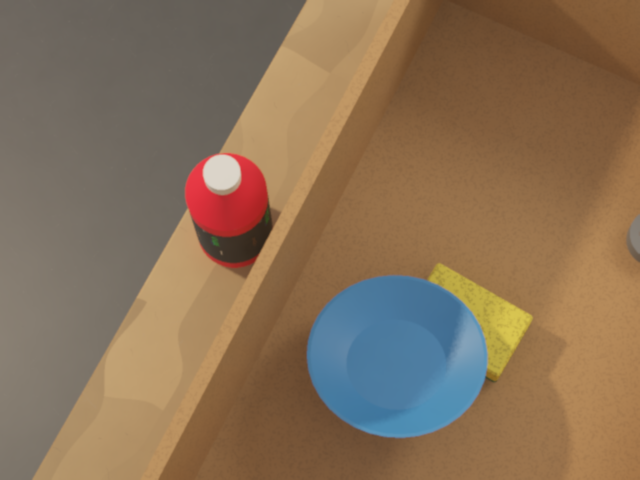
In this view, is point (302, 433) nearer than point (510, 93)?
Yes

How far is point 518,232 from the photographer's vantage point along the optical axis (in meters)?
1.428

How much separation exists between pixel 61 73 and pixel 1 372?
1.491ft

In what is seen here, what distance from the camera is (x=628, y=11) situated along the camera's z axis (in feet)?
4.431

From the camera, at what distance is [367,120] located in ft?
4.550

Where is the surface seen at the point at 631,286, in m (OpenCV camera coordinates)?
(0.279, 0.042, 1.412)

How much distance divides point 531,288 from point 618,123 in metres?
0.180

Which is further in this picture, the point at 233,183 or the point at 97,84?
the point at 97,84

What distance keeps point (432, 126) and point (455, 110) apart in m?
0.027

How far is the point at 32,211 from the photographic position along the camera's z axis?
2267 mm

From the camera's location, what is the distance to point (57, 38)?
2.345 m

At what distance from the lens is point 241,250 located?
1377mm

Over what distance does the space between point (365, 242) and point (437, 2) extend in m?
0.237

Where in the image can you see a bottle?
[229,209]

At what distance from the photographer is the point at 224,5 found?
92.77 inches

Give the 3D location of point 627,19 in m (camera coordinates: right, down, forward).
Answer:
(0.266, -0.191, 1.364)

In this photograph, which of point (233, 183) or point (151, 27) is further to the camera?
point (151, 27)

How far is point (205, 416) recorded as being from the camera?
1277 millimetres
